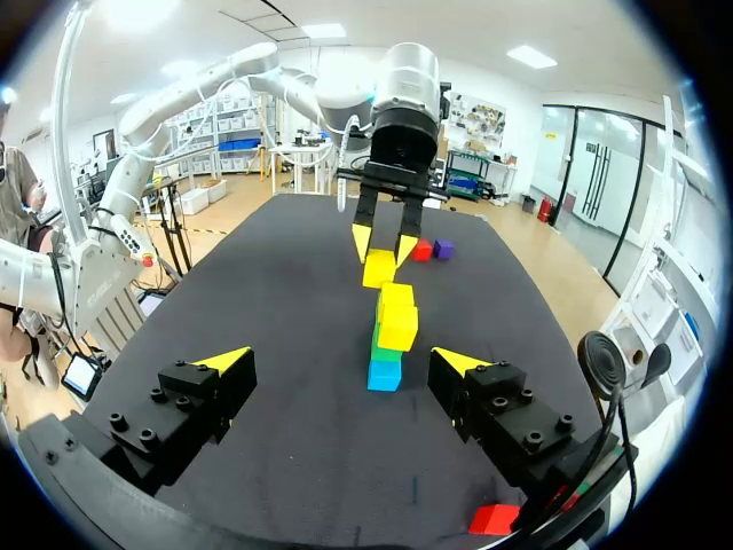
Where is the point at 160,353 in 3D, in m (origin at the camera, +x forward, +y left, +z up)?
(0.224, 0.243, -0.111)

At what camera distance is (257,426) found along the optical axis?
0.596ft

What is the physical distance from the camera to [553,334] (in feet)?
0.948

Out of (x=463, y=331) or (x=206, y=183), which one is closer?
(x=463, y=331)

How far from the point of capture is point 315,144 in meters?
2.313

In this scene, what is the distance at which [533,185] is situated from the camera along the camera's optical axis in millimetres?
3747

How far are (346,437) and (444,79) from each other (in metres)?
4.892

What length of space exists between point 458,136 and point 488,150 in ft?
2.161

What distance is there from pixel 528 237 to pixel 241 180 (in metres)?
4.605

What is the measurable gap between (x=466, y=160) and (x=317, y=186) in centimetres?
279.4

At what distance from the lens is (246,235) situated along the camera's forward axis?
1.610 ft

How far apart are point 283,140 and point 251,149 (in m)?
0.627

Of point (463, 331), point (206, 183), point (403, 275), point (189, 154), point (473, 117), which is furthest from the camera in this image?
point (473, 117)

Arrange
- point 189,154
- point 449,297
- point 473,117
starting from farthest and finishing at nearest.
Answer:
point 473,117
point 189,154
point 449,297

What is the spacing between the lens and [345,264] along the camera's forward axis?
42.4 cm

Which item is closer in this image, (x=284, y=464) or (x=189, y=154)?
(x=284, y=464)

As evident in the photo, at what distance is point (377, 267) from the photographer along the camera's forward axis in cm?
25.3

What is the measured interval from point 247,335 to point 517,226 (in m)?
3.686

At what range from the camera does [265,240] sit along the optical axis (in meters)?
0.480

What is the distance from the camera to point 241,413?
191mm

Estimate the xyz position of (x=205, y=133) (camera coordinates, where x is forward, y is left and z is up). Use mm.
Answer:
(3687, 2922, 2692)

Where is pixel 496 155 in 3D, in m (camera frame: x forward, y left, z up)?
(3.671, -2.793, 2.144)

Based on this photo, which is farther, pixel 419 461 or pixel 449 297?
pixel 449 297
